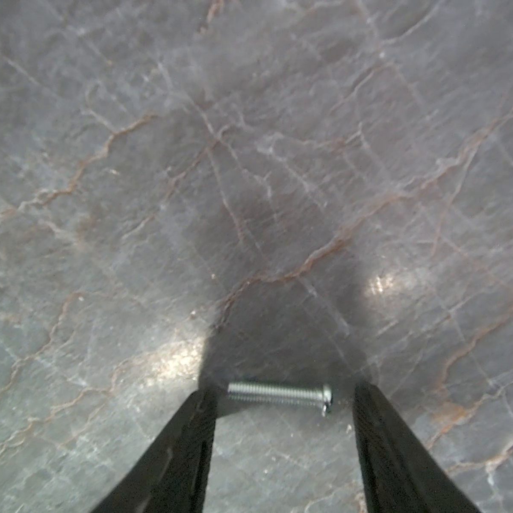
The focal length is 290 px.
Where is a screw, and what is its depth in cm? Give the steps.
Position in the image: (243, 390)
Edge pixels: (229, 396), (332, 400)
Size in the image = √((332 − 229)² + (400 − 396)²) = 103 px
True size ≈ 3.5 cm
Depth = focal length × true size / size in the image = 290 × 3.5 / 103 = 9.9 cm
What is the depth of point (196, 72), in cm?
7.3
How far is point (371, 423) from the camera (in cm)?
8.0
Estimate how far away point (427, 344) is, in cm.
9.2
